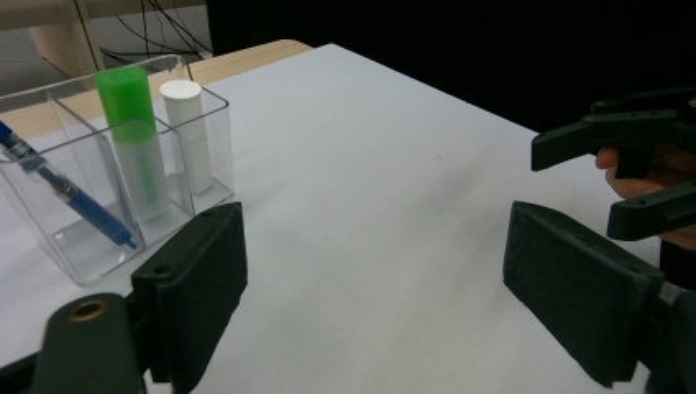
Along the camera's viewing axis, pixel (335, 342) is 22.4cm out.
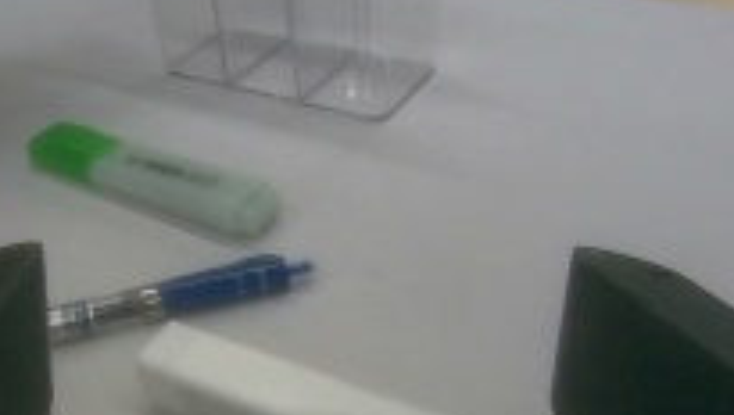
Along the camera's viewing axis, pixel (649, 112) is 35.3cm out.
